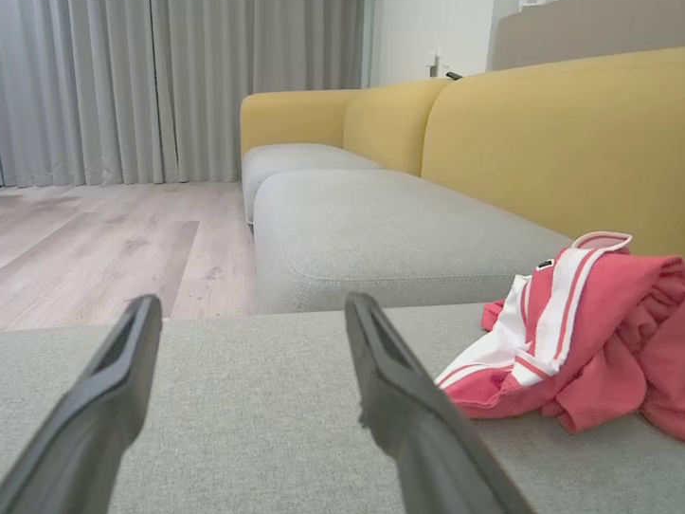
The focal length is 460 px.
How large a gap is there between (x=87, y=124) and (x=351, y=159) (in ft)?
7.879

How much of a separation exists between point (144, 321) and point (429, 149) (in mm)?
1720

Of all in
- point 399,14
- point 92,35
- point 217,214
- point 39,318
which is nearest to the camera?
point 39,318

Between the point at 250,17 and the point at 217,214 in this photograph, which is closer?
the point at 217,214

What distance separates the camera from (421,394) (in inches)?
3.18

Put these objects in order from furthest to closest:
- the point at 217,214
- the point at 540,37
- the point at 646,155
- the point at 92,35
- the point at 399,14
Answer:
1. the point at 92,35
2. the point at 399,14
3. the point at 217,214
4. the point at 540,37
5. the point at 646,155

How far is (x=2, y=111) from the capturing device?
313.0 centimetres

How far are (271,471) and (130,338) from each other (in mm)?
206

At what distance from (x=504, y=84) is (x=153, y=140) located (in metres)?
2.905

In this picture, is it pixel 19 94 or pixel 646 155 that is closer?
pixel 646 155

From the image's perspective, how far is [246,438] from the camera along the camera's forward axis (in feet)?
0.919

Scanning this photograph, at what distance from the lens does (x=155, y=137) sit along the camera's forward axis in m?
3.467

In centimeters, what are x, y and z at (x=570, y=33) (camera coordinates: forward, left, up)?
(151.3, -66.2, 65.7)

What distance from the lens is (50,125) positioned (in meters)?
3.246

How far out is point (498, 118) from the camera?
1.298 meters

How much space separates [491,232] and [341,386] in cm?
61.6

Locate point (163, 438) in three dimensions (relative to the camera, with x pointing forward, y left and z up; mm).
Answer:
(274, 112, -115)

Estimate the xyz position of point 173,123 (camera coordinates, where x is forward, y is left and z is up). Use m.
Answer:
(3.477, 1.305, 1.046)

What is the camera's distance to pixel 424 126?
1.795 m

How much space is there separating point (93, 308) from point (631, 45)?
162.2cm

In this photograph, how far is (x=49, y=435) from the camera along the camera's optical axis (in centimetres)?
5.9

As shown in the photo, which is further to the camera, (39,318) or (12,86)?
(12,86)

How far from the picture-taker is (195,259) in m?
1.786
